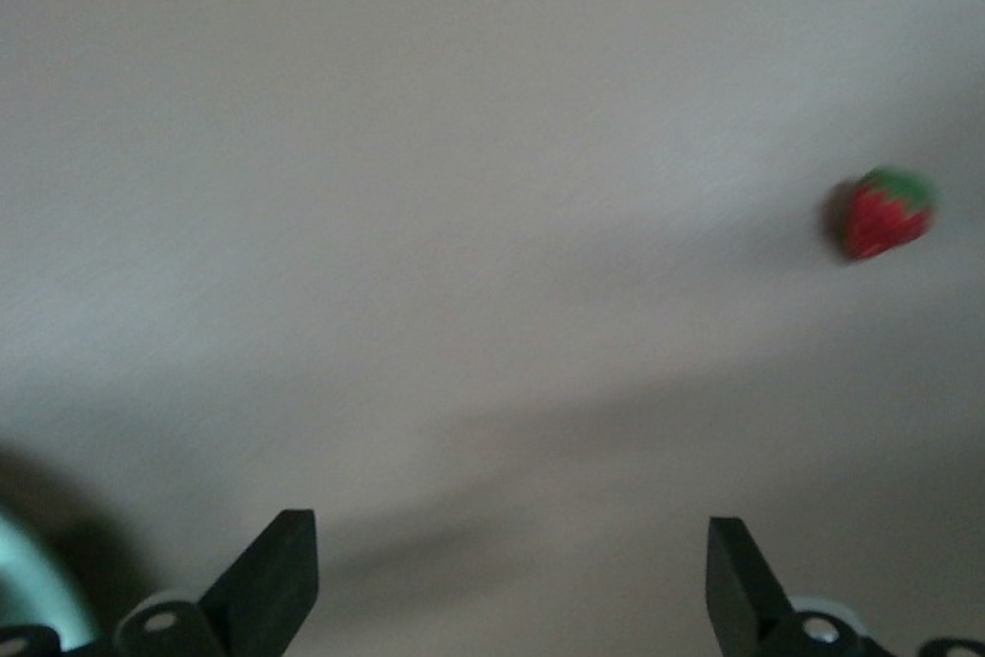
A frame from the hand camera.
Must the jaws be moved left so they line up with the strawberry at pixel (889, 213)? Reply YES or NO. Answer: NO
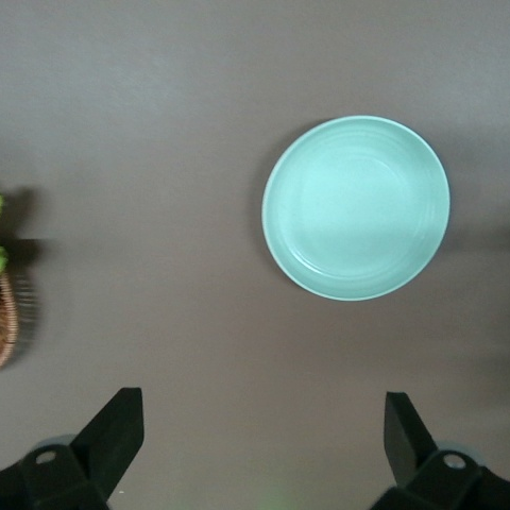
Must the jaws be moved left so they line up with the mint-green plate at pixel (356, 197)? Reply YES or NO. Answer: NO
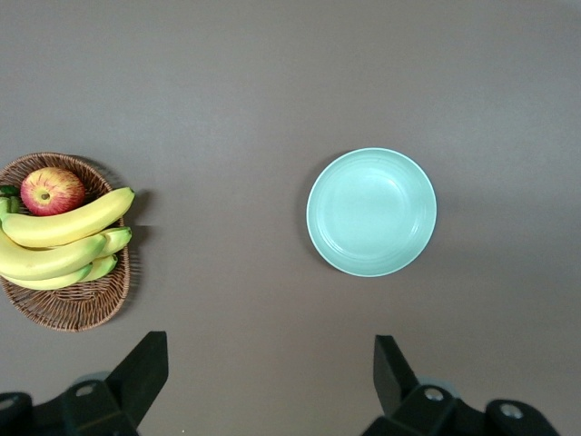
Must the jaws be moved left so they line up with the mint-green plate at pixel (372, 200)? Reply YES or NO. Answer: NO
